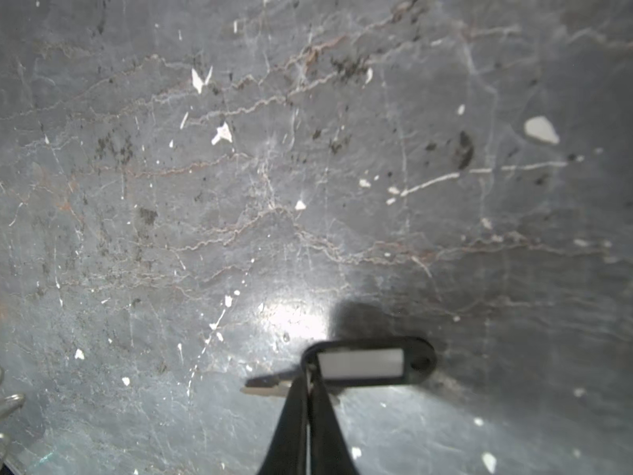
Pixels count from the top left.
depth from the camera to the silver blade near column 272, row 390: 128 mm.
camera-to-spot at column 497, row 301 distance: 88 mm.
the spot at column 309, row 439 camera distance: 78 mm.
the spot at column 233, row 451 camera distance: 146 mm.
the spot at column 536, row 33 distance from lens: 74 mm.
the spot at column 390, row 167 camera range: 93 mm.
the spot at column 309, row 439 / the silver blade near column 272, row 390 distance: 55 mm.
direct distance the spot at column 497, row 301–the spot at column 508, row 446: 49 mm.
